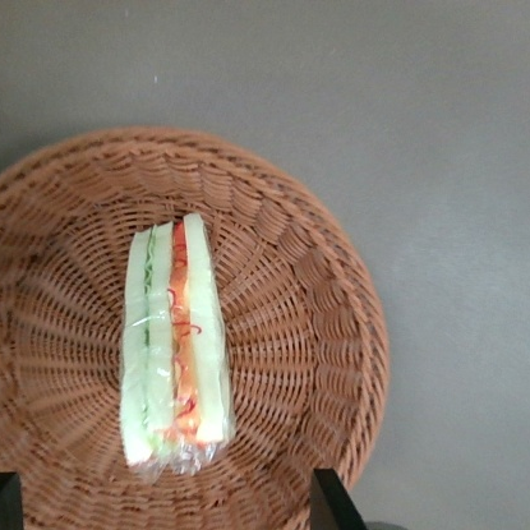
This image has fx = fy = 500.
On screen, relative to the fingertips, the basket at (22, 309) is higher.
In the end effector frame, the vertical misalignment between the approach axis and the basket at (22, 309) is 2.5 cm up.
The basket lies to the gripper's left.
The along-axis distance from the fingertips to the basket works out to 18.4 cm.
